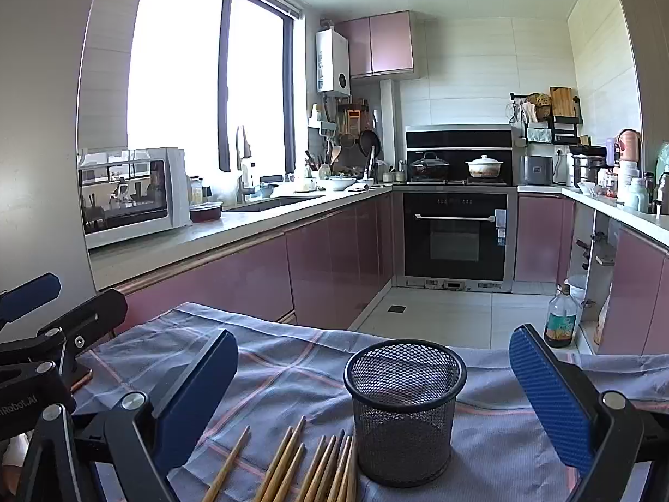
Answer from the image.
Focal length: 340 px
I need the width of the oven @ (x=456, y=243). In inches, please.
About 33.0 in, judging by the image.
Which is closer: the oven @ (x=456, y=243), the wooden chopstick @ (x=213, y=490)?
It looks like the wooden chopstick is nearer.
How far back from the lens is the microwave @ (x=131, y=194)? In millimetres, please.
Looks like 746 mm.
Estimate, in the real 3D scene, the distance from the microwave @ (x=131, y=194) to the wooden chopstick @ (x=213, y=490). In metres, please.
Straight line: 0.834 m.
